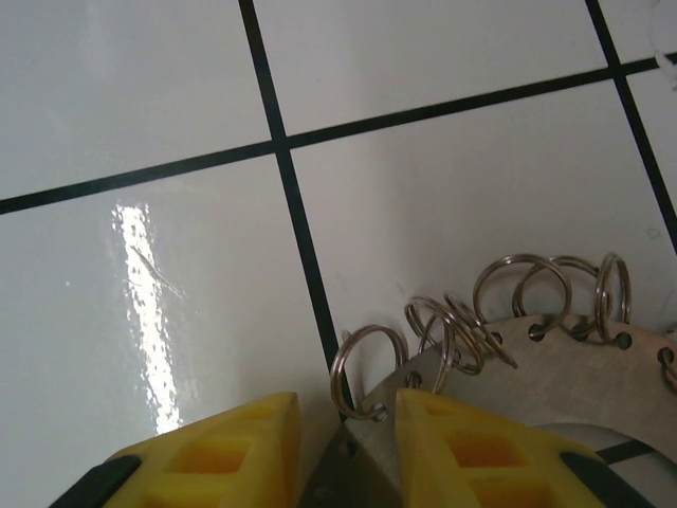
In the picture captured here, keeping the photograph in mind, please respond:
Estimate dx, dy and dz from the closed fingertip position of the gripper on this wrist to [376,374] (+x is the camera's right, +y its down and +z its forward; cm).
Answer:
(0.7, -0.5, 1.2)

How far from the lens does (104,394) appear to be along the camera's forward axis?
0.333 ft

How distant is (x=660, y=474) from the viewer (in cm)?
10.3

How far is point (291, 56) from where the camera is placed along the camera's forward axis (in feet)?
0.38

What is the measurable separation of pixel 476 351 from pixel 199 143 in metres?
0.09

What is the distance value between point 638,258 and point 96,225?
0.14 meters

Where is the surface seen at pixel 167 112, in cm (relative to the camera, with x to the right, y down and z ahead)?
(-4.6, -3.9, 11.2)

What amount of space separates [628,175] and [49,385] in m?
0.16

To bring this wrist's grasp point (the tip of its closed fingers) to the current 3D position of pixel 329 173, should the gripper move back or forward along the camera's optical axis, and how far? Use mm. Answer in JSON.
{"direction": "forward", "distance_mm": 19}

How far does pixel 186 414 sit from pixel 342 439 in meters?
0.04

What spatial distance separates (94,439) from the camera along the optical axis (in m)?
0.10

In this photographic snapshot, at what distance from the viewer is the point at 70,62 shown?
0.11 meters

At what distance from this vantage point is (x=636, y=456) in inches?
4.10

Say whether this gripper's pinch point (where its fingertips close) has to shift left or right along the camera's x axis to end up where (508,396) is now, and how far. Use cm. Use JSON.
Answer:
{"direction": "right", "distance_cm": 4.0}

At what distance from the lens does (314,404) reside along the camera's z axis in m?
0.10

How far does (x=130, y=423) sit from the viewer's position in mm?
101

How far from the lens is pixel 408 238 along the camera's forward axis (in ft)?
0.36

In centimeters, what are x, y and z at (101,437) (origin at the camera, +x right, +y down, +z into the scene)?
(-5.7, 4.3, 10.0)

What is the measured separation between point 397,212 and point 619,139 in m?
0.07

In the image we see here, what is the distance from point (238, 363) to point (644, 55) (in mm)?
145

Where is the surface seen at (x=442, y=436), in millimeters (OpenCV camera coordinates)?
(17, 29, 69)

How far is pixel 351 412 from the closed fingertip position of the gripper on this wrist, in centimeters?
0.9
